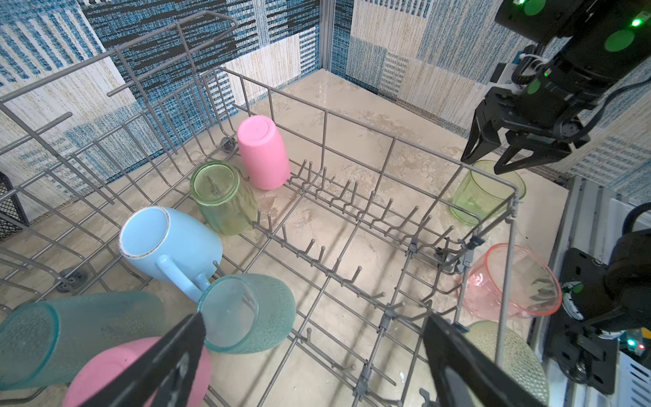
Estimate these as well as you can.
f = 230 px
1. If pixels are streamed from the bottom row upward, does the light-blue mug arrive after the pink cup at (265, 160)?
no
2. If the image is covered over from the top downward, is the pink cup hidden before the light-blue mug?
yes
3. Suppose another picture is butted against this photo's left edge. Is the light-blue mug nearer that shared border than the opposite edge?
yes
